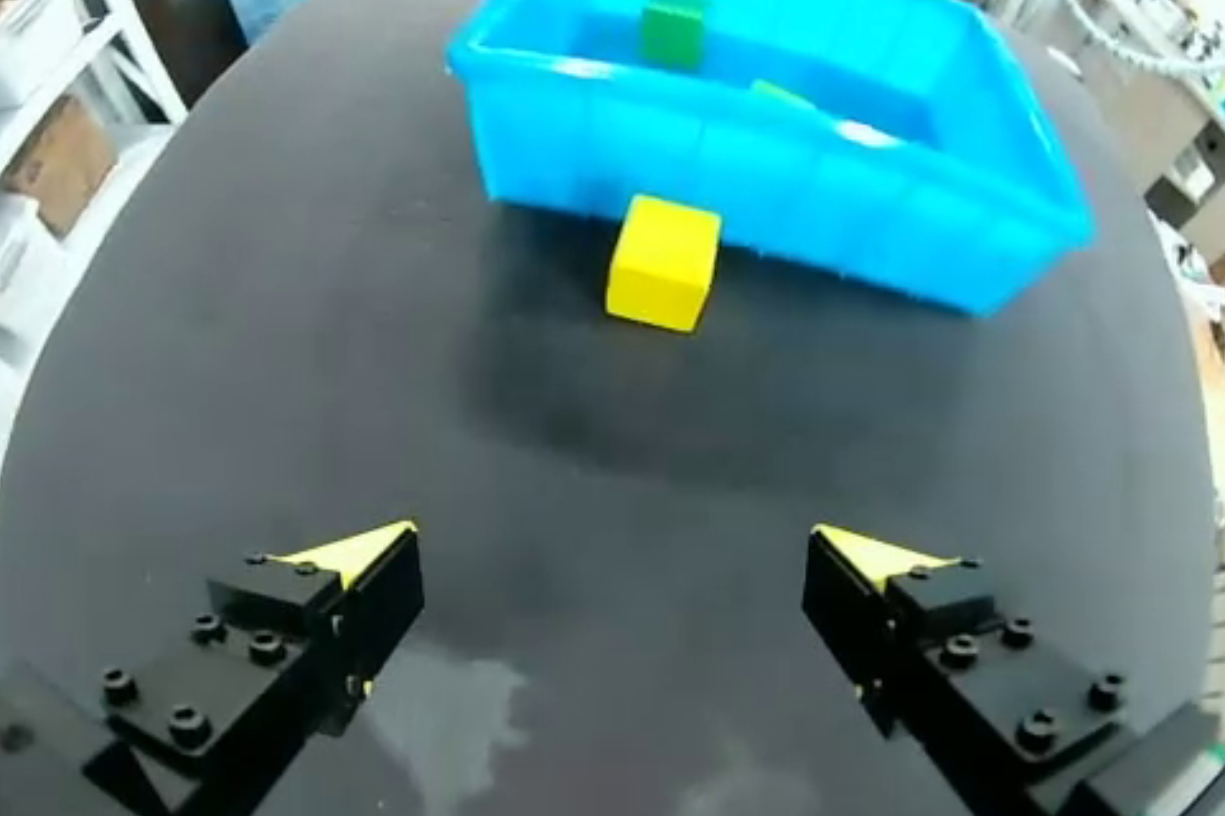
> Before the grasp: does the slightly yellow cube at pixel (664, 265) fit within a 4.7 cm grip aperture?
Yes.
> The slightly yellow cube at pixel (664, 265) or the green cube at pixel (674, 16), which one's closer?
The slightly yellow cube.
